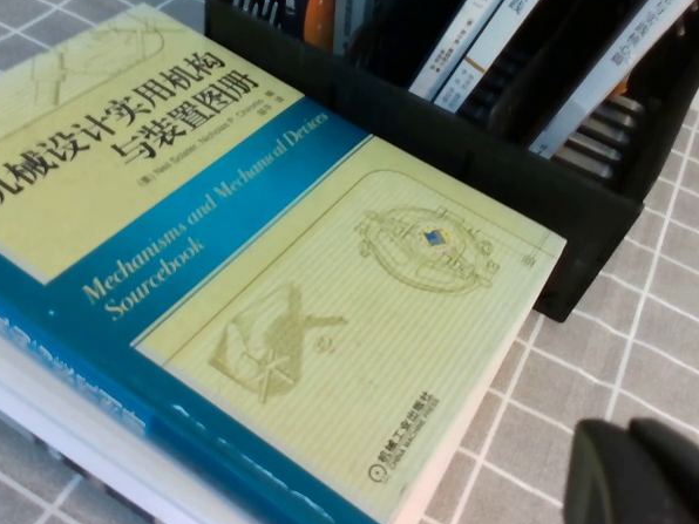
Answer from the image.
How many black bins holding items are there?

One.

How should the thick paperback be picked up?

Grip it firmly across the spine, keeping it closed.

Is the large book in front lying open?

No, it is closed with its front cover facing up.

What's the depth to the spot @ (472, 160) (mm)?

360 mm.

